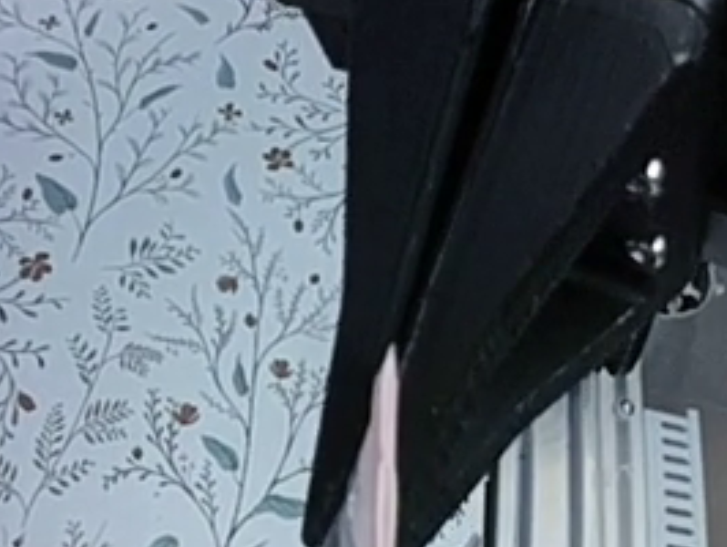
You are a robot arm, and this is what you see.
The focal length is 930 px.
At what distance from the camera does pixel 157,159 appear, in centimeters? 53.6 cm, roughly.
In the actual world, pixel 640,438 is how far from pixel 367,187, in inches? It's about 17.2 in.
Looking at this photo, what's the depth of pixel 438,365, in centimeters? Depth: 10.9 cm.
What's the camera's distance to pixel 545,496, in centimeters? The depth is 47.4 cm.
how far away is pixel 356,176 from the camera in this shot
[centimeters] Somewhere near 11.6 cm.
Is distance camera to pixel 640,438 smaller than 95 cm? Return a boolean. True
